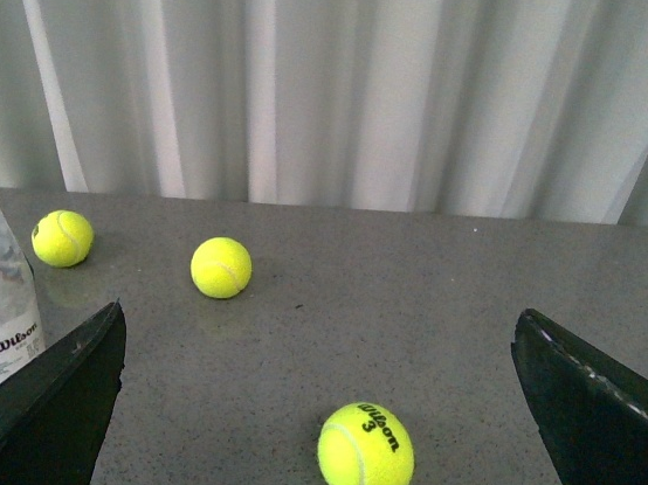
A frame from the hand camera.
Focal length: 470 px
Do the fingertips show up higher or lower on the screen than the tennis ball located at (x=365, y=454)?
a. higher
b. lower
a
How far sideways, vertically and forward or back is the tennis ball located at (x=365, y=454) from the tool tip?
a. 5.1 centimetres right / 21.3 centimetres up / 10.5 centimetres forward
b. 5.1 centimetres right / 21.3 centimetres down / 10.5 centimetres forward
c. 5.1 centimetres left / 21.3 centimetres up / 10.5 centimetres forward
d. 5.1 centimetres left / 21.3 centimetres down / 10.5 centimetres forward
b
